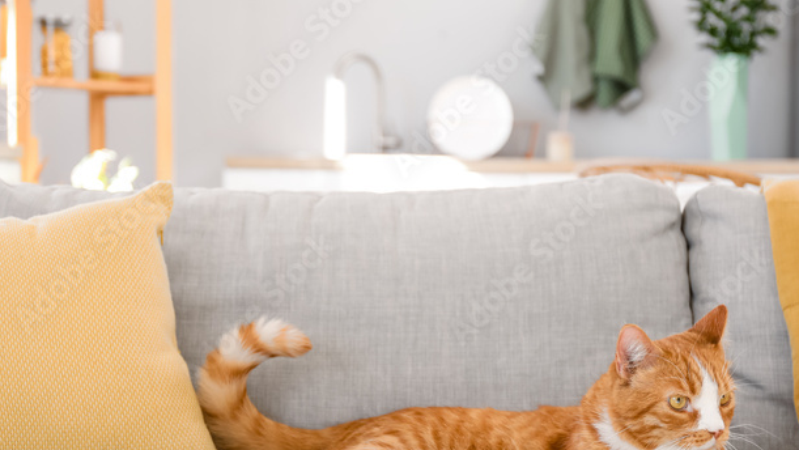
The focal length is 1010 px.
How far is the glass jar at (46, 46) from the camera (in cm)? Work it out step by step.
Edge pixels: (44, 16), (47, 76)
Real span: about 20.4 cm
Span in pixels = sqrt((47 - 44)^2 + (76 - 16)^2) = 60 px
Depth = focal length * real span / span in pixels = 1010 * 20.4 / 60 = 343.4 cm
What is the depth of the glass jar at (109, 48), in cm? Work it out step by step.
Edge pixels: (107, 27), (107, 79)
Real span: about 18.2 cm
Span in pixels = 79 - 27 = 52 px
Depth = focal length * real span / span in pixels = 1010 * 18.2 / 52 = 353.5 cm
